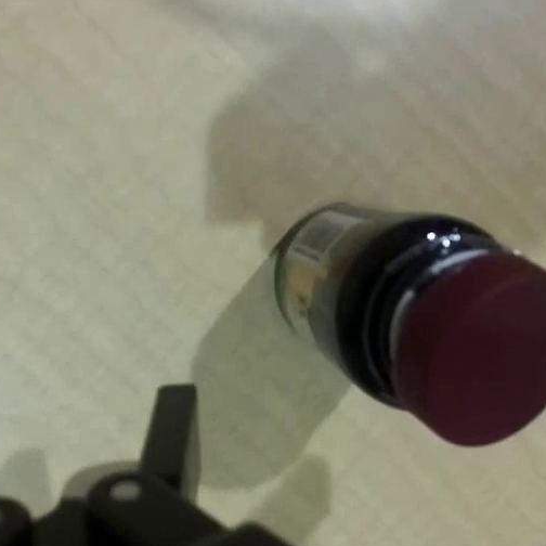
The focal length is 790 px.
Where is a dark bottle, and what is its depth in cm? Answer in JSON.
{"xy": [429, 310], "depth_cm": 15.7}
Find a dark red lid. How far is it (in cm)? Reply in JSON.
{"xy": [492, 323], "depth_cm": 15.5}
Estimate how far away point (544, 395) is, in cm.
16.7
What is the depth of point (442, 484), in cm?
27.0
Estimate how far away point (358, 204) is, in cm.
24.2
